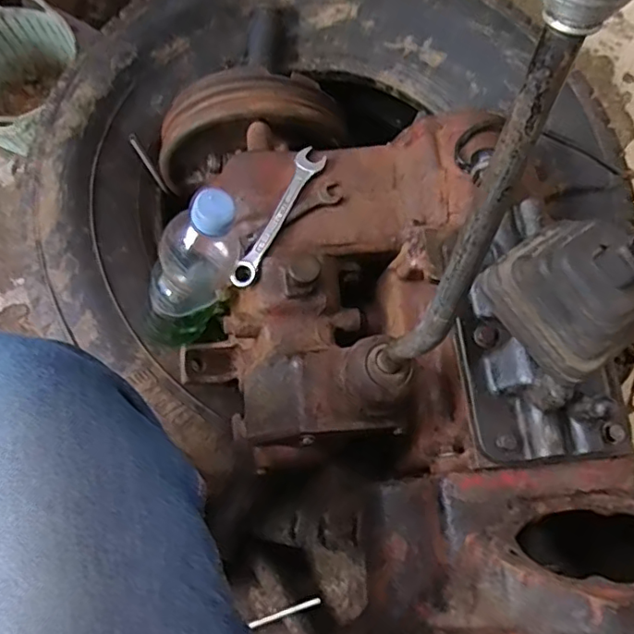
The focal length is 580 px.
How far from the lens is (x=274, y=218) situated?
21.10 inches

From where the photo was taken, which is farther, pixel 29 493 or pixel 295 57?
pixel 295 57

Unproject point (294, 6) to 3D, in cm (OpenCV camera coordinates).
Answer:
(-2.7, -36.5, 67.7)

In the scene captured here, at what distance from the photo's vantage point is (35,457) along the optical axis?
0.268m

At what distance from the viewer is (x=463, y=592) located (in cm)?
40.8

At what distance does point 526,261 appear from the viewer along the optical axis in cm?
41.2

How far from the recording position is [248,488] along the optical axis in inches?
21.94

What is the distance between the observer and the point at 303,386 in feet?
1.538

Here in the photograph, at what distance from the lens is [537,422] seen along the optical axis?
1.456 feet

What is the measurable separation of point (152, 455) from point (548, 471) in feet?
1.032

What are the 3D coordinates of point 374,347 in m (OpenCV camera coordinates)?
(0.044, 0.023, 0.441)

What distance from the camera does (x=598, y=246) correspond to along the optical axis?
39.0cm

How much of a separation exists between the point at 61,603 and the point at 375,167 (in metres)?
0.446

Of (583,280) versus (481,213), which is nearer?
(481,213)

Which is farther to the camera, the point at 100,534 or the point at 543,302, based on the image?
the point at 543,302

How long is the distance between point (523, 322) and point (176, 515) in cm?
26.9

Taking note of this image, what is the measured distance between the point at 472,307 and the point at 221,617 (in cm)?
29.6

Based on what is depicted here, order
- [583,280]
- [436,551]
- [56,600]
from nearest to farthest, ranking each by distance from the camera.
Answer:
[56,600], [583,280], [436,551]

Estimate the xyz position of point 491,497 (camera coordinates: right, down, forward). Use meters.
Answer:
(0.136, 0.141, 0.450)

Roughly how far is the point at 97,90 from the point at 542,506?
2.019ft

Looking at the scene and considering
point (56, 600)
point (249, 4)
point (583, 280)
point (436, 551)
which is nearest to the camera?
point (56, 600)

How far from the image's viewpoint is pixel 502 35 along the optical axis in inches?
25.47

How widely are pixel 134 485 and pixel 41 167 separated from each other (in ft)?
1.522
